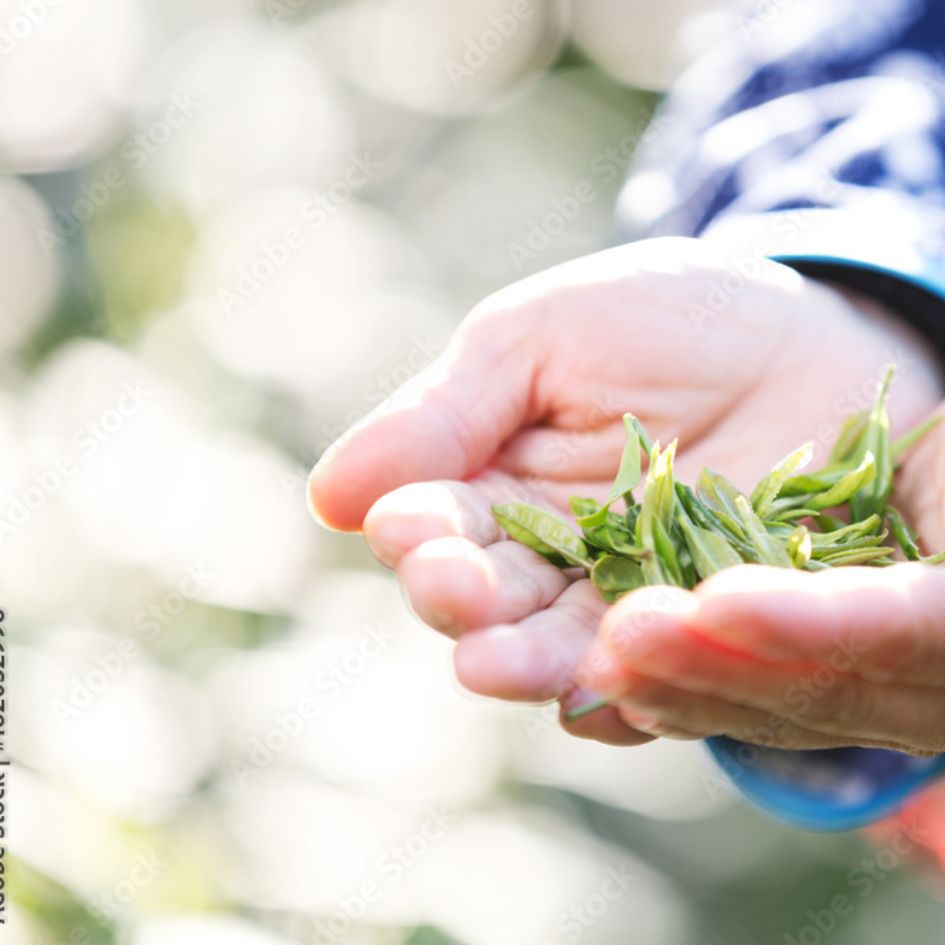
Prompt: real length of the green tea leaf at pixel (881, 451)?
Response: 32 mm

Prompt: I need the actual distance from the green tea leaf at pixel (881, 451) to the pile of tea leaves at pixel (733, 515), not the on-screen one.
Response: 38 mm

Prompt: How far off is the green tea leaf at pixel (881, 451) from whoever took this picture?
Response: 305 mm

